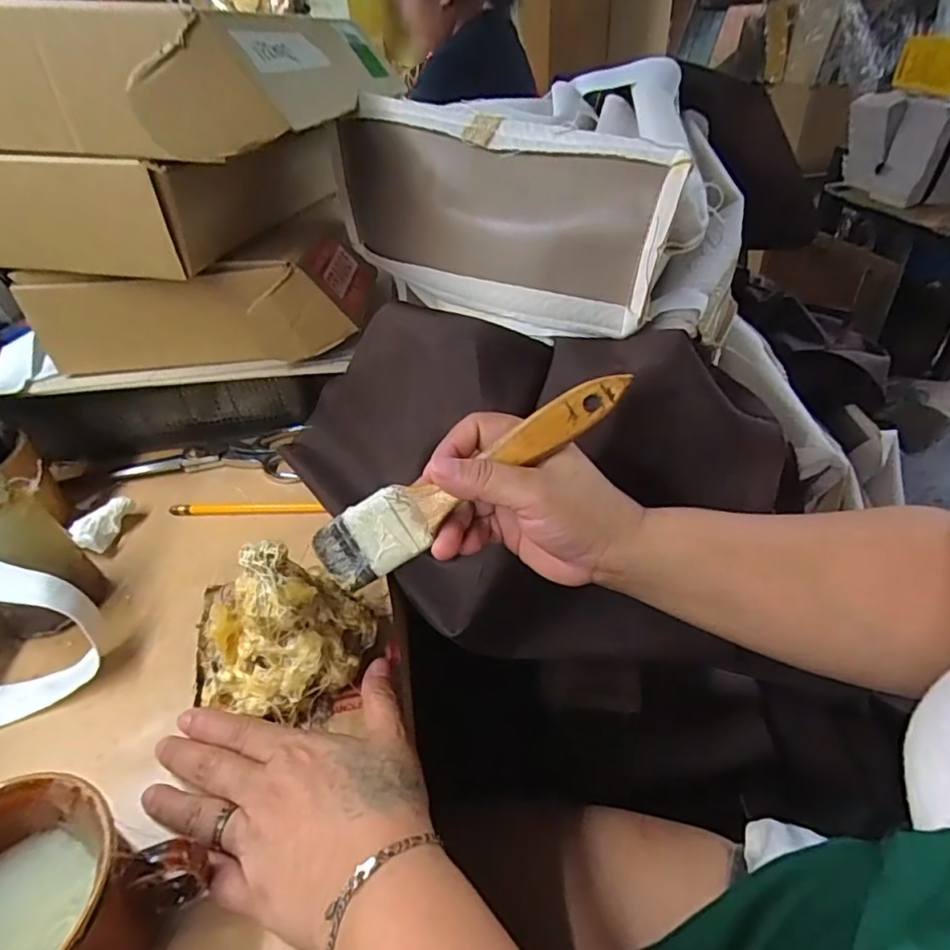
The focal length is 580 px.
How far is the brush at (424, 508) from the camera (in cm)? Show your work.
Edges: (322, 565), (632, 378)
Actual size across the line of sight ≈ 18.2 cm
Size in the image = √((632 - 322)² + (565 - 378)²) = 362 px
Depth = focal length × actual size / size in the image = 580 × 18.2 / 362 = 29.2 cm
